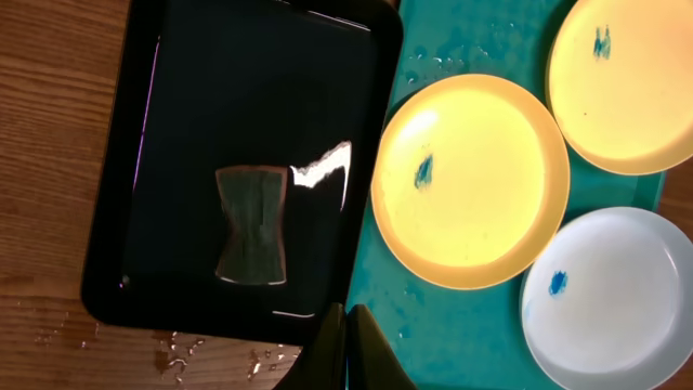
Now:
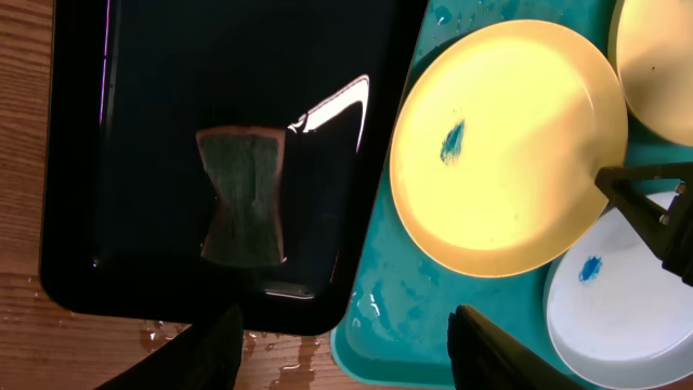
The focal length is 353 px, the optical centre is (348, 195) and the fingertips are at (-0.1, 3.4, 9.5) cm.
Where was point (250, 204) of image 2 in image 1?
[258, 228]
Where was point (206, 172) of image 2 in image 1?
[222, 203]
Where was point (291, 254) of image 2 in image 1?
[292, 275]
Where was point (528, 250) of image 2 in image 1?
[498, 265]
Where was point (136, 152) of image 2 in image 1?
[164, 188]
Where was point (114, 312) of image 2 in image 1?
[139, 324]
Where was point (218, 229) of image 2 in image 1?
[230, 250]
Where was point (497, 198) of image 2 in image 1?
[466, 220]
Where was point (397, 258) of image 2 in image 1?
[386, 279]
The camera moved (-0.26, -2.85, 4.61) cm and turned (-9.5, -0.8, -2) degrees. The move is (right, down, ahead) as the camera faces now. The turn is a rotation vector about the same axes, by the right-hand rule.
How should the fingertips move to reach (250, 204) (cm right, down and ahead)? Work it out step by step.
Match in image 1: (258, 228)
Lens distortion: small
Without the rotation = (258, 228) rotated by (9.5, 0.8, 2) degrees = (263, 166)
Disparity in y = 166 − 204 = -38 px
Pixels from centre = 166 − 195 = -29 px
Depth = (focal length × move down − pixels from centre × move ahead) / disparity = (353 × (-2.85) − (-29) × 4.61) / (-38) = (-1006.05 − (-133.69)) / (-38) = -872.36 / (-38) = 23.0 cm
Right of the camera = (x − centre x) × depth / focal length = (250 − 348) × 23.0 / 353 = -6.4 cm
Down from the camera = (y − centre y) × depth / focal length = (204 − 195) × 23.0 / 353 = 0.6 cm
Offset = (right, down, depth) − fingertips = (-6.4, 0.6, 23.0) − (-0.1, 3.4, 9.5) = (-6.3, -2.8, 13.5) cm
If I closed now, would that point be between the fingertips? no
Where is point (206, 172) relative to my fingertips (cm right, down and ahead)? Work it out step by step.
Match in image 1: (222, 203)
Lens distortion: small
Without the rotation = (222, 203) rotated by (9.5, 0.8, 2) degrees = (227, 140)
Disparity in y = 140 − 172 = -32 px
Pixels from centre = 140 − 195 = -55 px
Depth = (focal length × move down − pixels from centre × move ahead) / disparity = (353 × (-2.85) − (-55) × 4.61) / (-32) = (-1006.05 − (-253.55)) / (-32) = -752.5 / (-32) = 23.5 cm
Right of the camera = (x − centre x) × depth / focal length = (206 − 348) × 23.5 / 353 = -9.5 cm
Down from the camera = (y − centre y) × depth / focal length = (172 − 195) × 23.5 / 353 = -1.5 cm
Offset = (right, down, depth) − fingertips = (-9.5, -1.5, 23.5) − (-0.1, 3.4, 9.5) = (-9.4, -4.9, 14.0) cm
If I closed now, would that point be between the fingertips? no
